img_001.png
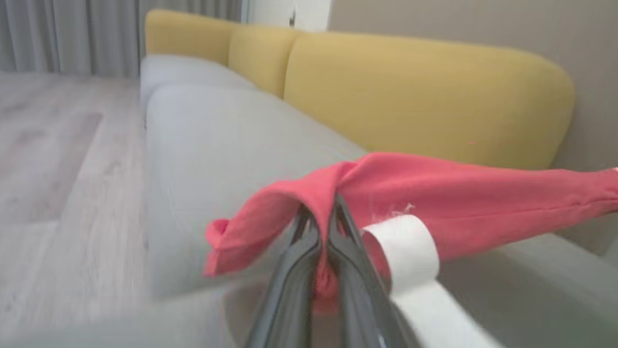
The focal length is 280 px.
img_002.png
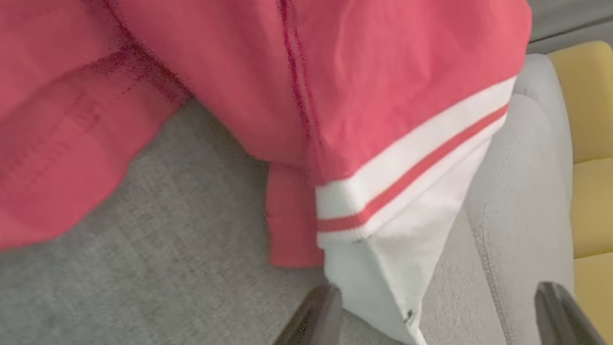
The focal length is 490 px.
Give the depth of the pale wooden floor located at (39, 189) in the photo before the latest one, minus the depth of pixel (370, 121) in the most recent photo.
850 mm

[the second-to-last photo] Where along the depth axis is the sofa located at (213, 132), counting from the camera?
711 mm

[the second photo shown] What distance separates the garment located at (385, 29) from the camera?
130 mm

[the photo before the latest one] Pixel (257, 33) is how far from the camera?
1813 mm

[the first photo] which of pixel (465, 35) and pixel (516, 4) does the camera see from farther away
Pixel (465, 35)

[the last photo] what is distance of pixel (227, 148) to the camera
165 mm

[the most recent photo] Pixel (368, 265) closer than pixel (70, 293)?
No

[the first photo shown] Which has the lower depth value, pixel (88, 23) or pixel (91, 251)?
Pixel (91, 251)

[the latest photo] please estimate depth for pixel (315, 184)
126 mm

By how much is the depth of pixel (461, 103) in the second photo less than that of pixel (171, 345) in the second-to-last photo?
64 mm

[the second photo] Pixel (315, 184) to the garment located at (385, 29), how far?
43 mm

